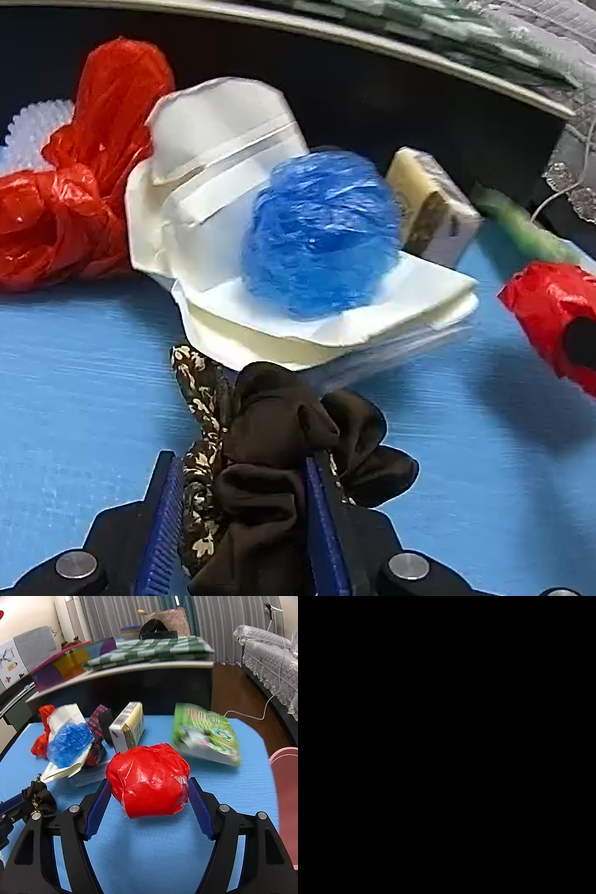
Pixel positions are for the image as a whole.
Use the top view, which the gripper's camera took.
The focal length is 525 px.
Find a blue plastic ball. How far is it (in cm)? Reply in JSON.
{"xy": [322, 241], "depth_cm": 17.0}
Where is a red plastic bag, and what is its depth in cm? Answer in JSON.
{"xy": [50, 208], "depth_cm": 18.9}
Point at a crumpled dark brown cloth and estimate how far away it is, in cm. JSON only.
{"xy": [271, 462], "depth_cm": 12.4}
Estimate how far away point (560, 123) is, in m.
0.291
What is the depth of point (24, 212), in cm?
18.8
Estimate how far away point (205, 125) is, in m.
0.185
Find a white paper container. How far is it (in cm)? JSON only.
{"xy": [212, 165], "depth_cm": 18.6}
